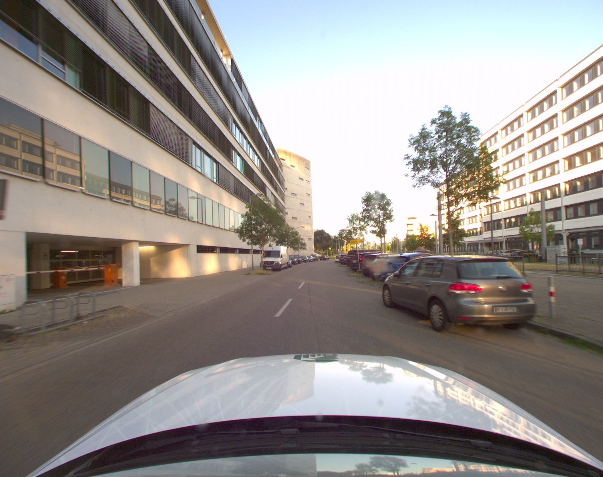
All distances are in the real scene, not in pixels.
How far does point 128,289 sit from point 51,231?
13.0 ft

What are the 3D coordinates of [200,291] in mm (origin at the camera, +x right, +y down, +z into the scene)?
(-4366, 2287, 11791)

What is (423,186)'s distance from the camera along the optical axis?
11.8 m

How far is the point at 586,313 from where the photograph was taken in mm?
5270

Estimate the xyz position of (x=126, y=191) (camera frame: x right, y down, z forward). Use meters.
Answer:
(-8.41, -2.20, 13.48)

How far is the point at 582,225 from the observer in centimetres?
3203

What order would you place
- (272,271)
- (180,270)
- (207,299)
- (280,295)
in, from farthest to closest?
(272,271) → (180,270) → (280,295) → (207,299)

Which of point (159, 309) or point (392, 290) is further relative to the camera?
point (159, 309)

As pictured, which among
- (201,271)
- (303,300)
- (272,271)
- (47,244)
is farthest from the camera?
(272,271)

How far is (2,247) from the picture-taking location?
8.31 m

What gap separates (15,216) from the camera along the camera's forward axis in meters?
8.70

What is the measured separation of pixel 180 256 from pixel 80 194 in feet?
29.4

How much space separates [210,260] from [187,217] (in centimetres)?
490

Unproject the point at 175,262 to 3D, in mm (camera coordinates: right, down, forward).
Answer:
(-8931, 1695, 19490)

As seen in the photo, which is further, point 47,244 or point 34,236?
point 47,244

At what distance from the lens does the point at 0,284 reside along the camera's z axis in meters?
7.65

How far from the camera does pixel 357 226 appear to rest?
37.0 metres

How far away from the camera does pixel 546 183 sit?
37530mm

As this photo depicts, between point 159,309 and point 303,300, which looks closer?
point 159,309

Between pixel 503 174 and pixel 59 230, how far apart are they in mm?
15994

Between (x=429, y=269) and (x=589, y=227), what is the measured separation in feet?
135

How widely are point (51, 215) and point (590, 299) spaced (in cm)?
1654

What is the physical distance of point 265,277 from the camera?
19566 mm
